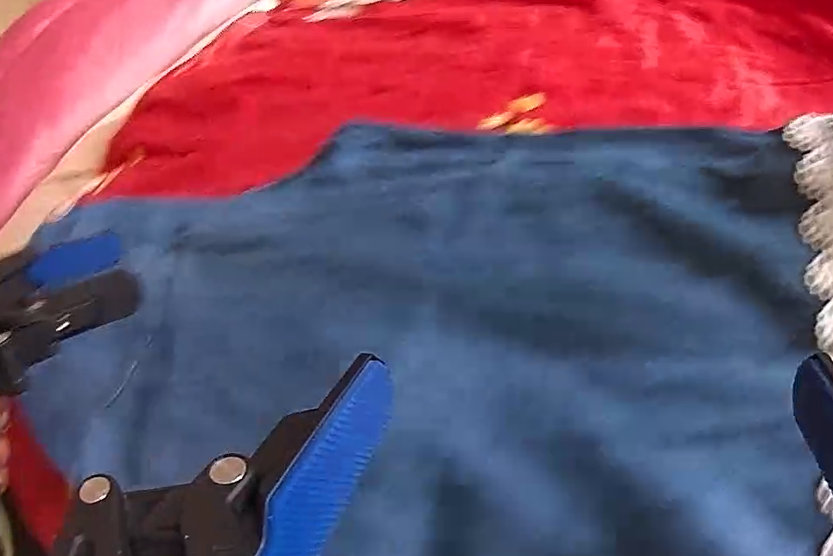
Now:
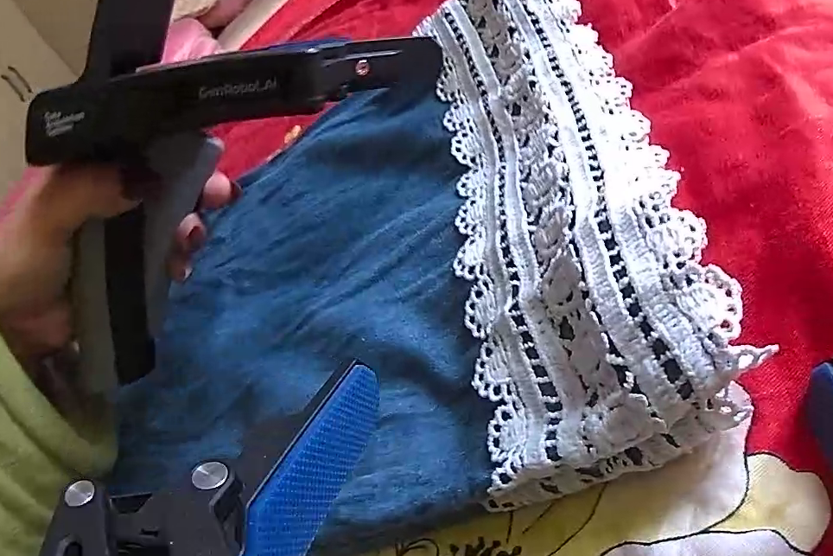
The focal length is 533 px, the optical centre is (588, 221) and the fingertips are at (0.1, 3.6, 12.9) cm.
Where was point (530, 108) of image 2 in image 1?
out of view
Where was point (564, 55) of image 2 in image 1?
out of view
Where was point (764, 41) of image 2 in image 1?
out of view
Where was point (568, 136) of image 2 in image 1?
out of view
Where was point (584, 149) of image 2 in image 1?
out of view
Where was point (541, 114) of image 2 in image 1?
out of view
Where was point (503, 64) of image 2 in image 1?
out of view
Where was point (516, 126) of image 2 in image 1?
out of view
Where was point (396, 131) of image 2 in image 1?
[736, 243]
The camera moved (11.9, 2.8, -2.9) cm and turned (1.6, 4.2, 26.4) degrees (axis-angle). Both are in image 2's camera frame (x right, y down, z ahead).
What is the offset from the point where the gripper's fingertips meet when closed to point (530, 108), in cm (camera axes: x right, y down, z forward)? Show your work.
In image 1: out of view, so can't triangulate
Depth ≈ 17.5 cm
Right of the camera = (x - centre x) * depth / focal length = (530 - 588) * 17.5 / 533 = -1.9 cm
Down from the camera = (y - centre y) * depth / focal length = (108 - 221) * 17.5 / 533 = -3.7 cm
From the fingertips = (right, down, depth) - fingertips = (-1.9, -3.7, 17.5) - (0.1, 3.6, 12.9) = (-2.0, -7.3, 4.6) cm
Between the fingers? no
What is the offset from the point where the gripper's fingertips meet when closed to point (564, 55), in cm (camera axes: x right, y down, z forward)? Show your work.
In image 1: out of view, so can't triangulate
Depth ≈ 18.3 cm
Right of the camera ≈ -0.8 cm
Down from the camera ≈ -5.9 cm
From the fingertips = (right, down, depth) - fingertips = (-0.8, -5.9, 18.3) - (0.1, 3.6, 12.9) = (-0.9, -9.5, 5.4) cm
Between the fingers? no
